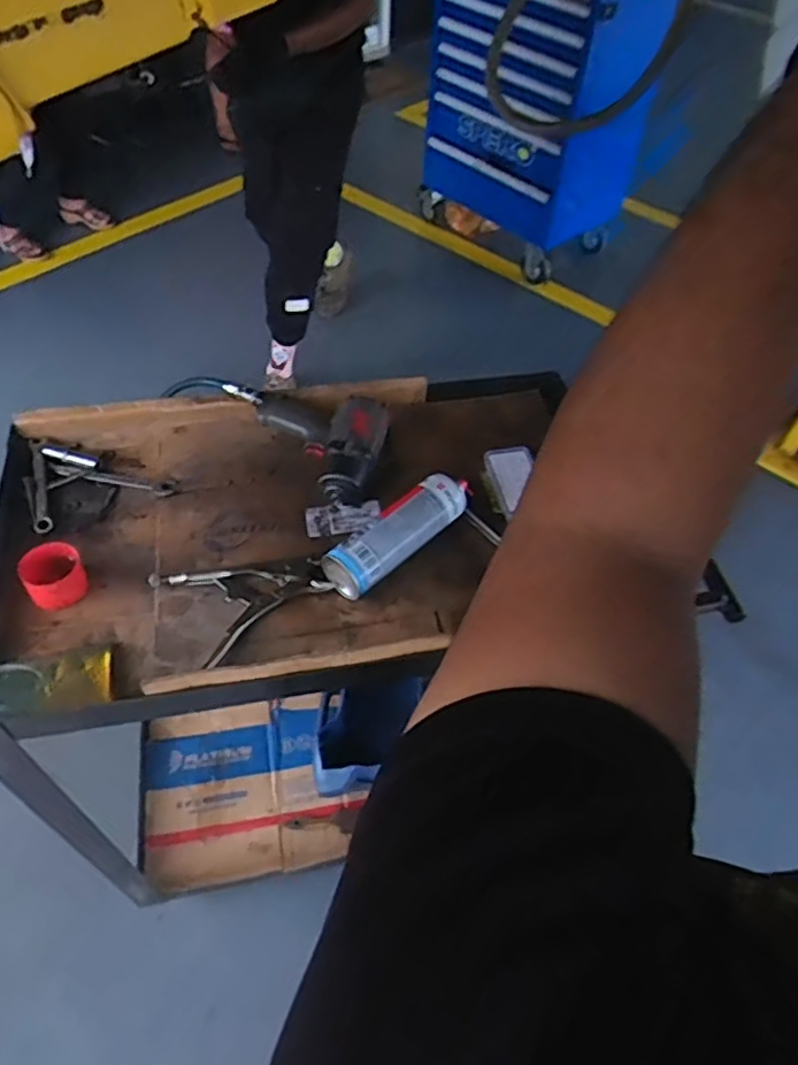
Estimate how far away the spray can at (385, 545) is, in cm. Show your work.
Edge pixels: (331, 586), (463, 481)
Actual size across the line of sight ≈ 21.2 cm
Apparent size = sqrt((463 - 331)^2 + (586 - 481)^2) = 169 px
Focal length ≈ 710 px
Distance = focal length * actual size / apparent size = 710 * 21.2 / 169 = 89.1 cm
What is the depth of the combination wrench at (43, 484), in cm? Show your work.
Edge pixels: (34, 443), (44, 535)
Actual size across the line of sight ≈ 12.3 cm
Apparent size = sqrt((44 - 34)^2 + (535 - 443)^2) = 93 px
Distance = focal length * actual size / apparent size = 710 * 12.3 / 93 = 93.9 cm
